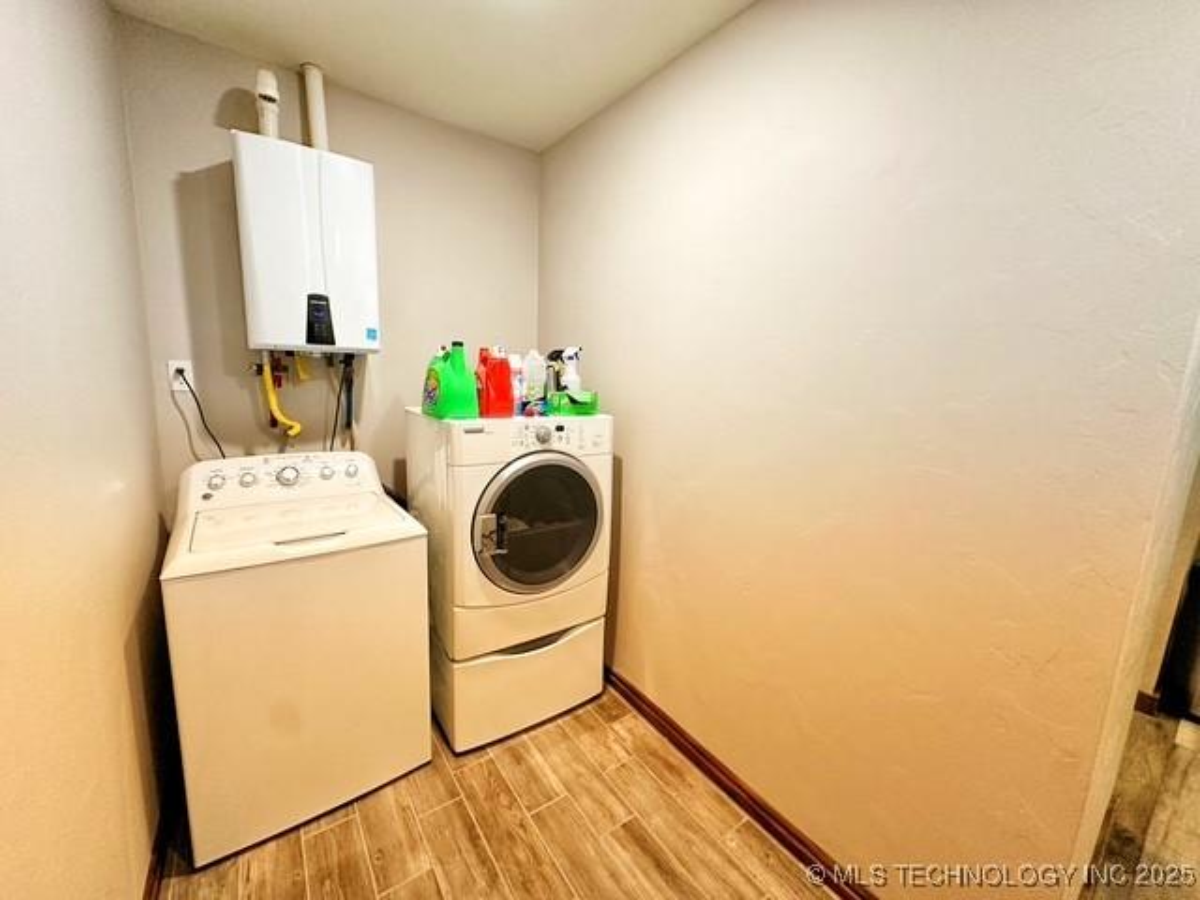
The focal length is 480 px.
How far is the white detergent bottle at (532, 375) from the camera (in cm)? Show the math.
Edges: (534, 349), (534, 401)
Physical span: about 18.8 cm
Span in pixels = 401 - 349 = 52 px
Depth = focal length * physical span / span in pixels = 480 * 18.8 / 52 = 173.5 cm
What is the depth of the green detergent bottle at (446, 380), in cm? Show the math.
Edges: (452, 341), (452, 420)
Physical span: about 25.7 cm
Span in pixels = 420 - 341 = 79 px
Depth = focal length * physical span / span in pixels = 480 * 25.7 / 79 = 156.2 cm
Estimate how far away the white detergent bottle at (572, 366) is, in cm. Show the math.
Edges: (572, 345), (571, 391)
Physical span: about 17.2 cm
Span in pixels = sqrt((572 - 571)^2 + (391 - 345)^2) = 46 px
Depth = focal length * physical span / span in pixels = 480 * 17.2 / 46 = 179.5 cm
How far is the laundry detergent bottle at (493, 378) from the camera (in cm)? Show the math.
Edges: (492, 347), (498, 418)
Physical span: about 23.9 cm
Span in pixels = sqrt((498 - 492)^2 + (418 - 347)^2) = 71 px
Depth = focal length * physical span / span in pixels = 480 * 23.9 / 71 = 161.6 cm
